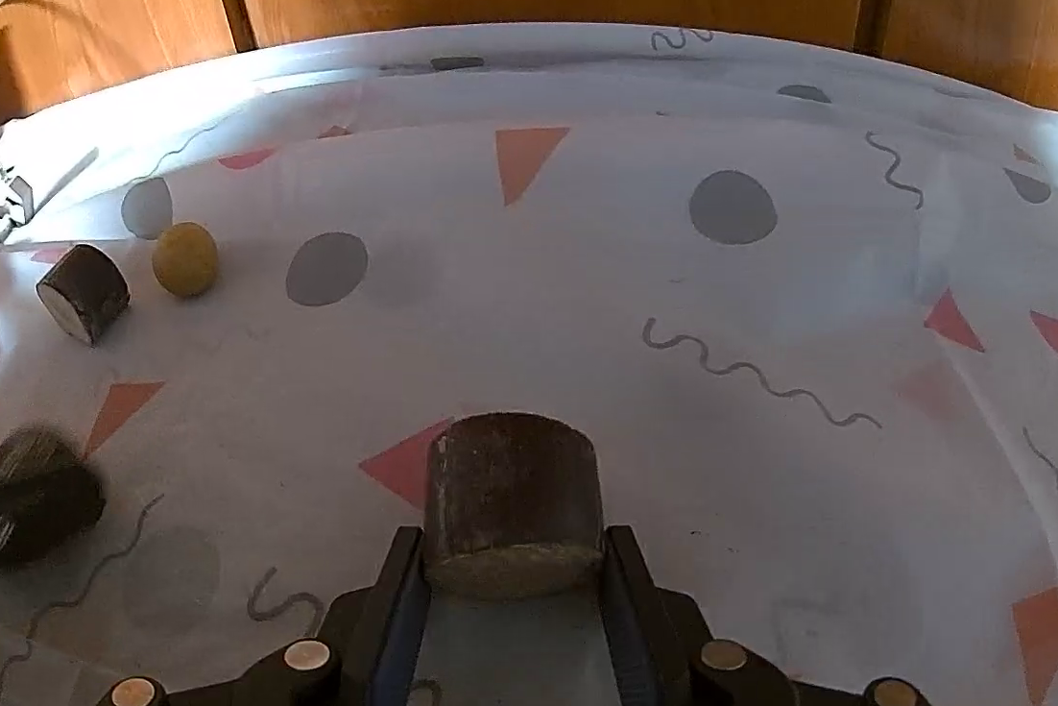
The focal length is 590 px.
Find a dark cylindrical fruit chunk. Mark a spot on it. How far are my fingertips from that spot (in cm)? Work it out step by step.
Where the fingertips would meet: pixel (517, 545), depth ~ 12.9 cm
Dark cylindrical fruit chunk: pixel (512, 510), depth ~ 10.8 cm
Ahead = object depth - fingertip depth = 10.8 - 12.9 = -2.1 cm
Right of the fingertips ~ -0.1 cm
Down from the fingertips ~ -1.3 cm
Total distance = sqrt(ahead**2 + right**2 + down**2) = sqrt((-2.1)**2 + (-0.1)**2 + (-1.3)**2) = 2.5 cm
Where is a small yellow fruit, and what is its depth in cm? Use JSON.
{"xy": [186, 250], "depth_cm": 18.4}
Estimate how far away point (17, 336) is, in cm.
18.1
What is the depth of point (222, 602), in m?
0.119
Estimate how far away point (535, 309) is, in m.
0.171
